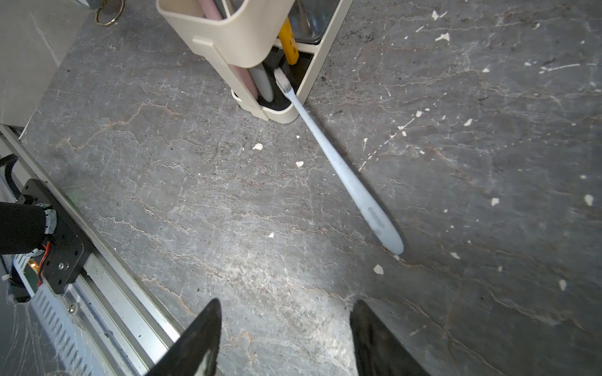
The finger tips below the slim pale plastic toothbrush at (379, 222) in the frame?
Yes.
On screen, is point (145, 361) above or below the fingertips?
Below.
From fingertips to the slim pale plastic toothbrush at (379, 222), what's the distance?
Roughly 0.113 meters.
